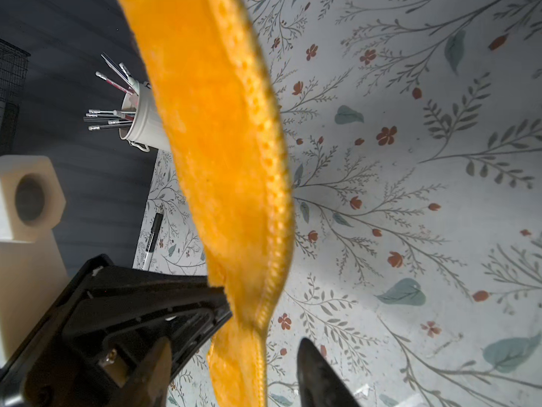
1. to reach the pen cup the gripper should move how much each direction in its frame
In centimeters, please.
15.3 cm left, then 0.8 cm up, then 36.6 cm forward
